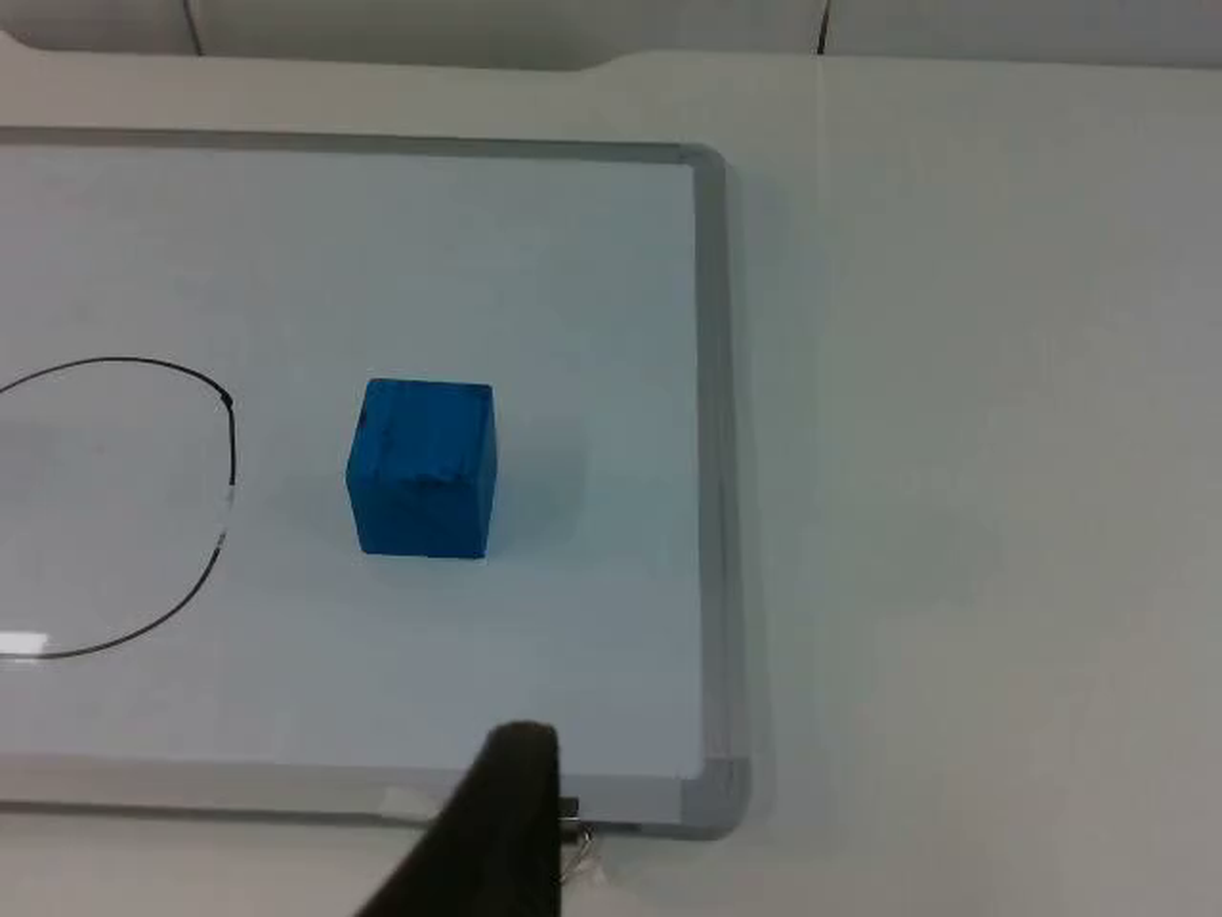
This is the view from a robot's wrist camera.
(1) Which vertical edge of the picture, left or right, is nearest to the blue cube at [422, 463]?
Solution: Left
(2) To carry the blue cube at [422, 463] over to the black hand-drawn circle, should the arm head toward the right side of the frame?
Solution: No
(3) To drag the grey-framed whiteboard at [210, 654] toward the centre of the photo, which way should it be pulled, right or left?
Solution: Right
